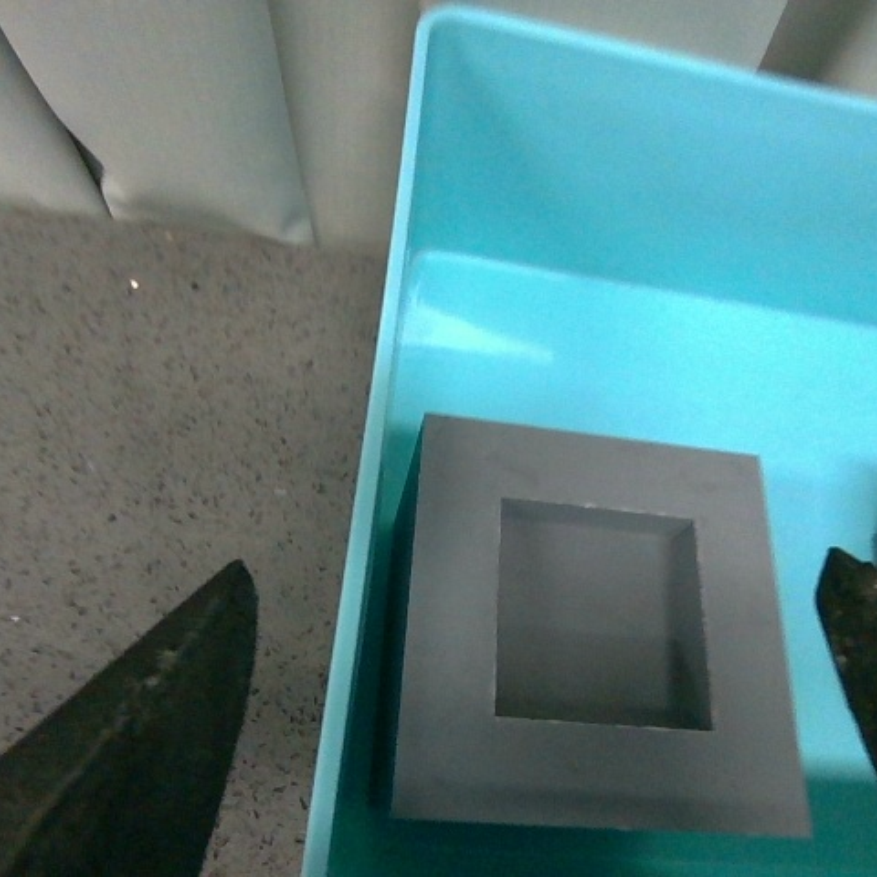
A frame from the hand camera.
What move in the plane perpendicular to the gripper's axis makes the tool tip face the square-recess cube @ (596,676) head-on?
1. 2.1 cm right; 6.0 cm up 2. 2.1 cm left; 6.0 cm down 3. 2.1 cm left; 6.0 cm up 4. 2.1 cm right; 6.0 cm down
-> 4.
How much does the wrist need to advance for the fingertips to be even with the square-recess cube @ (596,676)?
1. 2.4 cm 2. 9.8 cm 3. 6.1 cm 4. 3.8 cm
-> 4.
